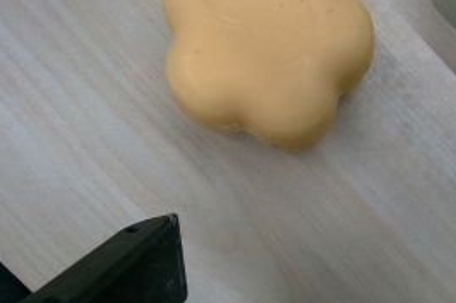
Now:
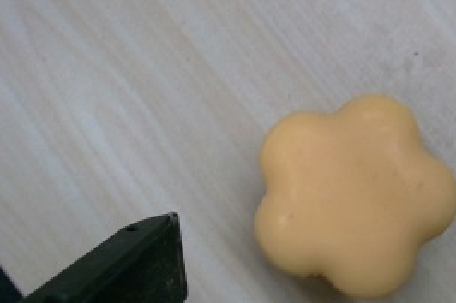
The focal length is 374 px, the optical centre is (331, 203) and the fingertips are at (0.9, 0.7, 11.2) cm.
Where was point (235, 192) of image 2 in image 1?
[154, 68]
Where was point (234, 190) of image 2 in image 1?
[152, 67]
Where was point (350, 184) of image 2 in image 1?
[255, 14]
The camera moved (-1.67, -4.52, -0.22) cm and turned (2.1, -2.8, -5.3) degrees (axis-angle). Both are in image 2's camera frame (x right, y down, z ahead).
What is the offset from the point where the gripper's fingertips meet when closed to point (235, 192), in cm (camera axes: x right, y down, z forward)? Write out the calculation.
Match in image 1: (154, 68)
Lens distortion: small
Corrected for the turn = (154, 68) rotated by (-2.1, 2.8, 5.3) degrees = (190, 72)
Shift in y = 72 - 192 = -120 px
Pixels from centre = 72 - 203 = -131 px
Depth = (focal length · move down - pixels from centre · move ahead) / shift = (374 · (-4.52) - (-131) · (-0.22)) / (-120) = (-1690.48 - 28.82) / (-120) = -1719.3 / (-120) = 14.3 cm
Right of the camera = (x - centre x) · depth / focal length = (235 - 331) · 14.3 / 374 = -3.7 cm
Down from the camera = (y - centre y) · depth / focal length = (192 - 203) · 14.3 / 374 = -0.4 cm
From the fingertips = (right, down, depth) - fingertips = (-3.7, -0.4, 14.3) - (0.9, 0.7, 11.2) = (-4.6, -1.1, 3.1) cm
Between the fingers? no
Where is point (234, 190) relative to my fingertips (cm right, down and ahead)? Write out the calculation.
Match in image 1: (152, 67)
Lens distortion: small
Corrected for the turn = (152, 67) rotated by (-2.1, 2.8, 5.3) degrees = (188, 70)
Shift in y = 70 - 190 = -120 px
Pixels from centre = 70 - 203 = -133 px
Depth = (focal length · move down - pixels from centre · move ahead) / shift = (374 · (-4.52) - (-133) · (-0.22)) / (-120) = (-1690.48 - 29.26) / (-120) = -1719.74 / (-120) = 14.3 cm
Right of the camera = (x - centre x) · depth / focal length = (234 - 331) · 14.3 / 374 = -3.7 cm
Down from the camera = (y - centre y) · depth / focal length = (190 - 203) · 14.3 / 374 = -0.5 cm
From the fingertips = (right, down, depth) - fingertips = (-3.7, -0.5, 14.3) - (0.9, 0.7, 11.2) = (-4.6, -1.2, 3.1) cm
Between the fingers? no
